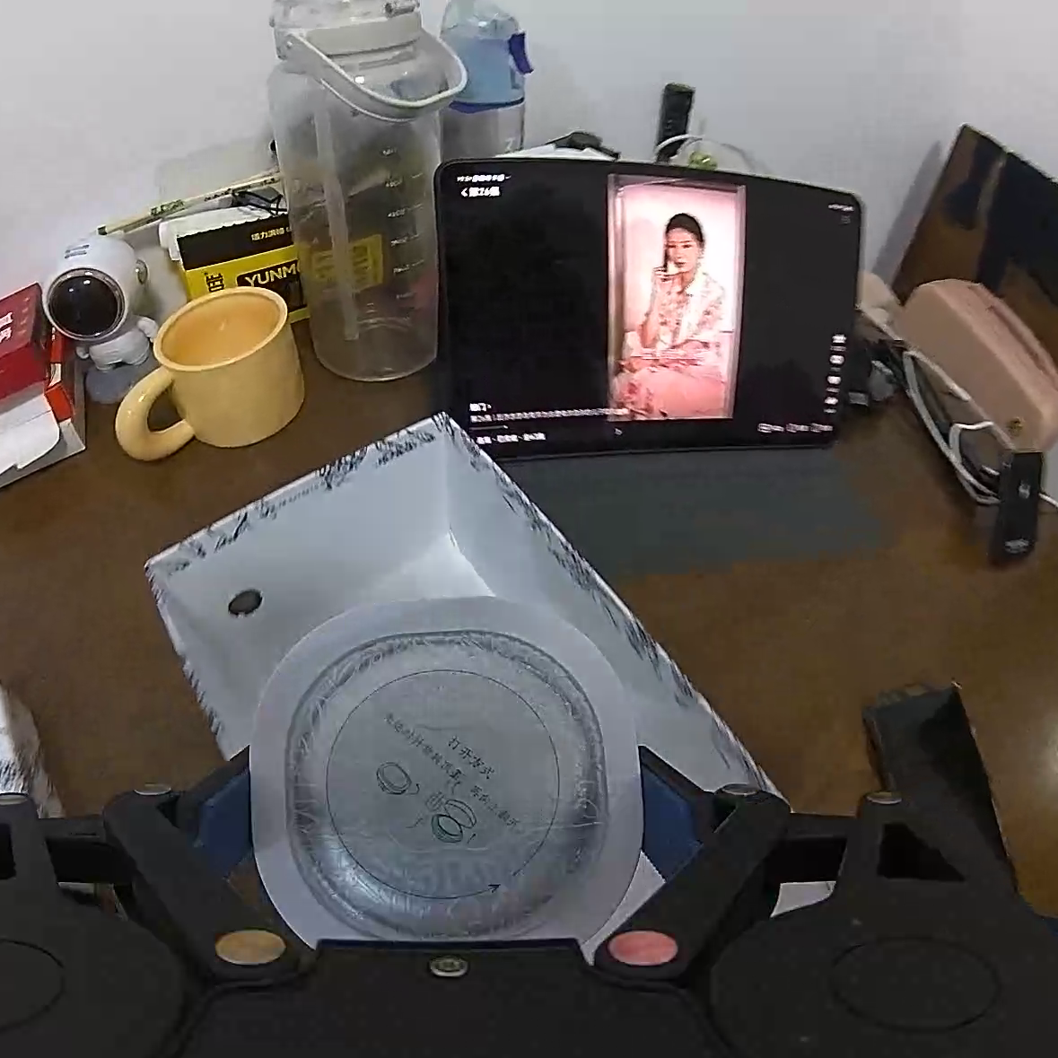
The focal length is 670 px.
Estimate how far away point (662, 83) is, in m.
0.520
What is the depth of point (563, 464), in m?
0.423
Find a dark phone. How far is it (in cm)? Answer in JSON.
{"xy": [923, 744], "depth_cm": 30.4}
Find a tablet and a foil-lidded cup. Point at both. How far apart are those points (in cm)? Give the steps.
Tablet: pixel (647, 310), depth ≈ 37.2 cm
Foil-lidded cup: pixel (445, 775), depth ≈ 12.1 cm
Offset in the image plane ≈ 23.9 cm
Depth offset = 37.2 - 12.1 = 25.1 cm
Straight-line distance = √(offset in the image plane² + depth offset²) = √(23.9² + 25.1²) = 34.7 cm
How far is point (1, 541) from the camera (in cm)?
40.3
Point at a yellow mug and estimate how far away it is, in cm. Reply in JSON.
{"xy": [223, 371], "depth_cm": 38.2}
